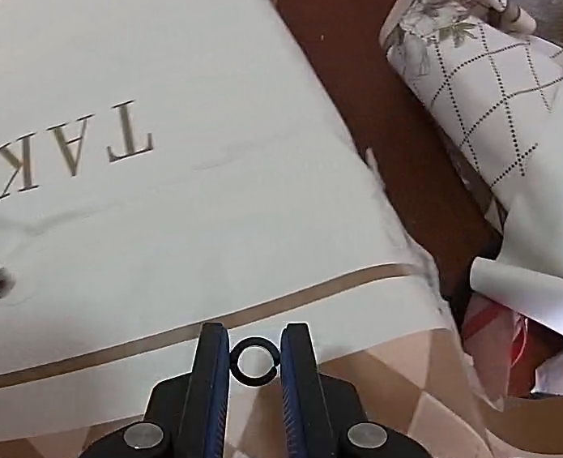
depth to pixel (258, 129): 0.19 metres.
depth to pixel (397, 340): 0.15 metres.
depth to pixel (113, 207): 0.18 metres.
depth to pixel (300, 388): 0.09 metres.
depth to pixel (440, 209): 0.67 metres.
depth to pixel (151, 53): 0.21 metres.
